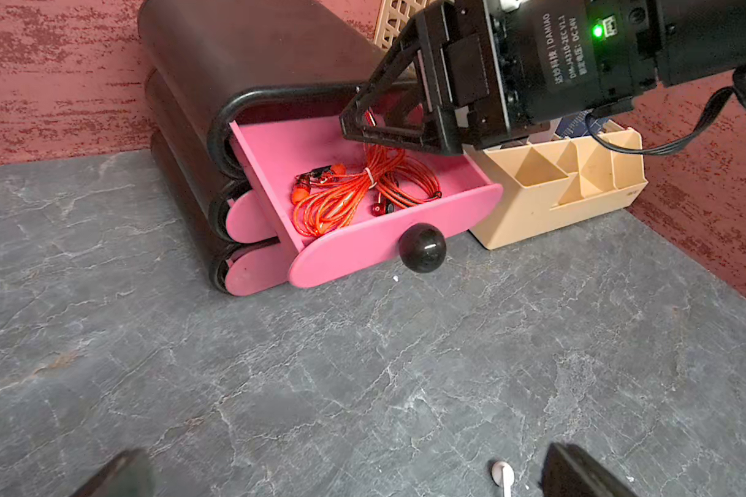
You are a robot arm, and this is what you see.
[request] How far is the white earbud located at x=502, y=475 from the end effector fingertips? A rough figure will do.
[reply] Around 0.26m to the white earbud located at x=502, y=475.
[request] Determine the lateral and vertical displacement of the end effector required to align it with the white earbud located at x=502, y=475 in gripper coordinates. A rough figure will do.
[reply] Move 0.11m to the right and 0.19m down.
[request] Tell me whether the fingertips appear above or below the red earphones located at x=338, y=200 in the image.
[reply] In the image, the fingertips are below the red earphones located at x=338, y=200.
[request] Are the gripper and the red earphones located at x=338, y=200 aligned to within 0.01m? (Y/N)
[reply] N.
